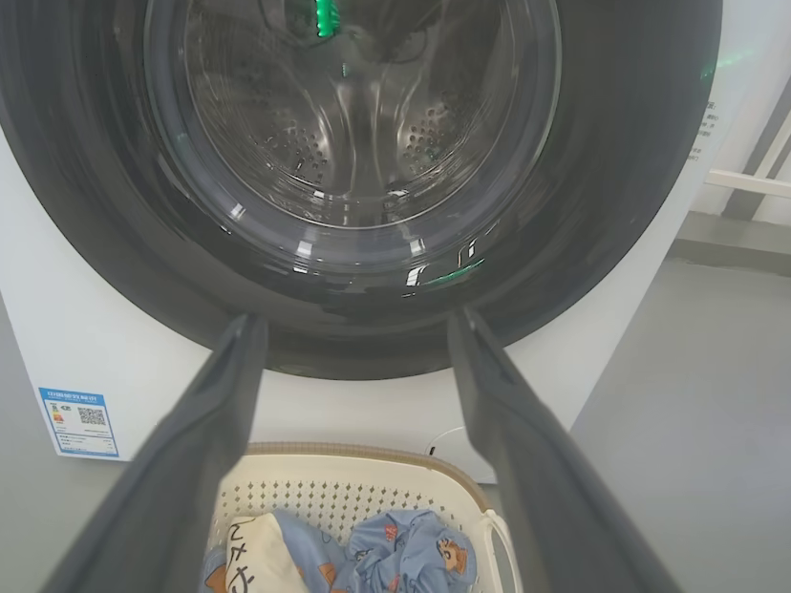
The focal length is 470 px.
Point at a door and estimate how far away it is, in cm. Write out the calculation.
Position in the image: (46, 143)
Endpoints: (8, 142), (694, 142)
Size in pixels = 694 - 8 = 686 px
Physical size ≈ 48.0 cm
Depth = focal length · physical size / size in pixels = 470 · 48.0 / 686 = 32.9 cm
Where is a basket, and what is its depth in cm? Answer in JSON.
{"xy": [332, 478], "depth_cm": 48.4}
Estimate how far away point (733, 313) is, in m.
1.11
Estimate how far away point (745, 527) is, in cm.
62.0
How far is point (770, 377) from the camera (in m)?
0.92
